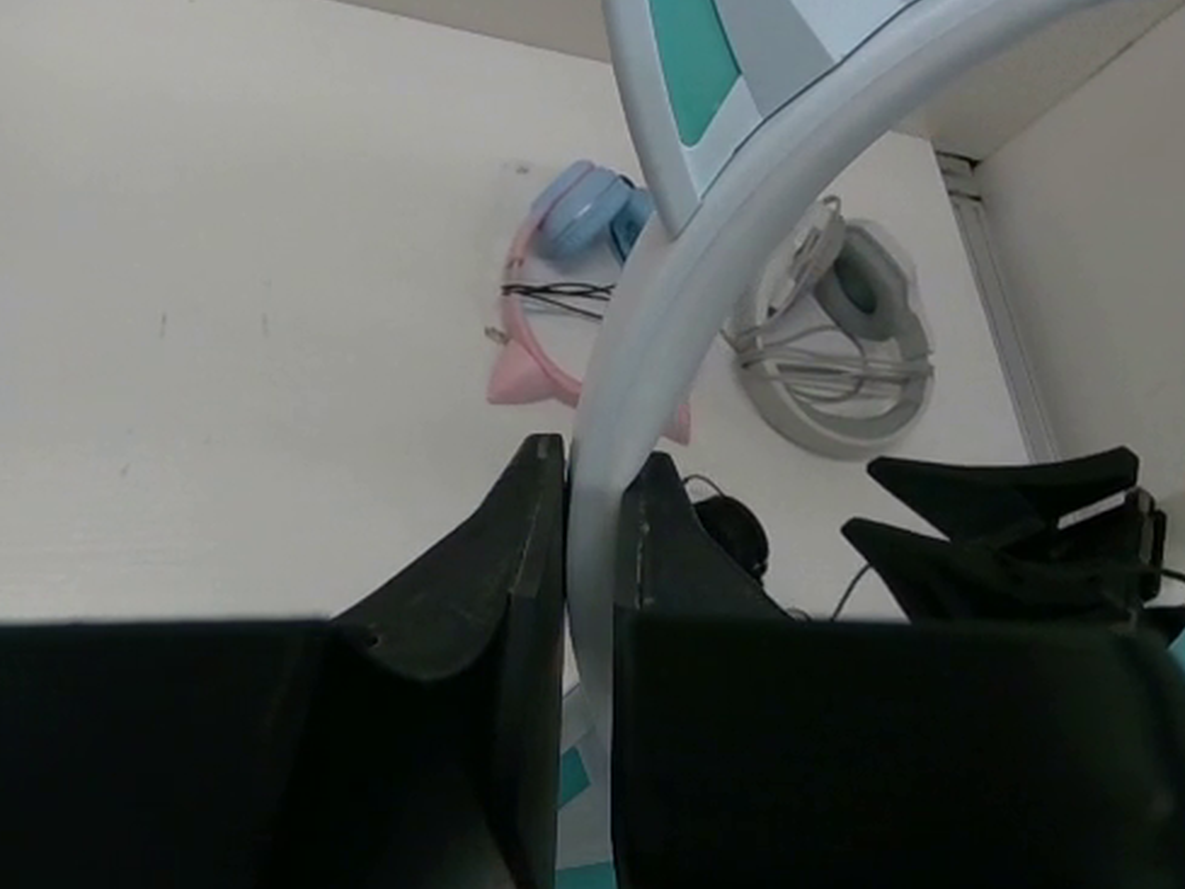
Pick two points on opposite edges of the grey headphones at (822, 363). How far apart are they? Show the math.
Real size: about 18.5 cm
Edges: (771, 426), (902, 267)
Size in the image = sqrt((902 - 771)^2 + (426 - 267)^2) = 206 px
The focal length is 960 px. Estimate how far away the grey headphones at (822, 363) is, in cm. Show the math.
Distance from the camera = focal length * real size / size in the image = 960 * 18.5 / 206 = 86.2 cm
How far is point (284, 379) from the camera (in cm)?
64.8
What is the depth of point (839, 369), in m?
0.874
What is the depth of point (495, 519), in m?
0.109
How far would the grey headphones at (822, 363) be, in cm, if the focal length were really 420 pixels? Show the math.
Distance from the camera = focal length * real size / size in the image = 420 * 18.5 / 206 = 37.7 cm
